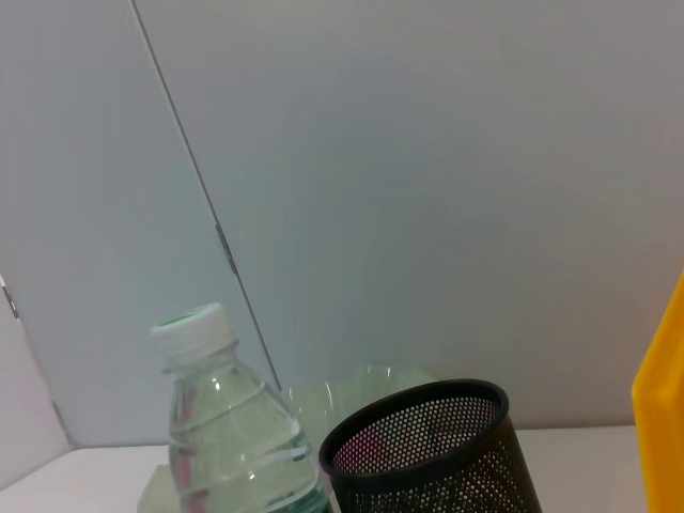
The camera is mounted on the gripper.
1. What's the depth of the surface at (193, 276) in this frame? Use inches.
Roughly 24.1 inches
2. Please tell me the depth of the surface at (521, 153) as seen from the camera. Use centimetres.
Roughly 40.9 centimetres
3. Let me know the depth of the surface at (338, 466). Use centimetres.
Roughly 28.2 centimetres
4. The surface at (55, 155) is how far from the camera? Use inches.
Roughly 26.4 inches
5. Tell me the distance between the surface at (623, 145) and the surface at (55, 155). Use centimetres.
Roughly 54.9 centimetres
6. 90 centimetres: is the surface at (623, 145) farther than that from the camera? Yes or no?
No
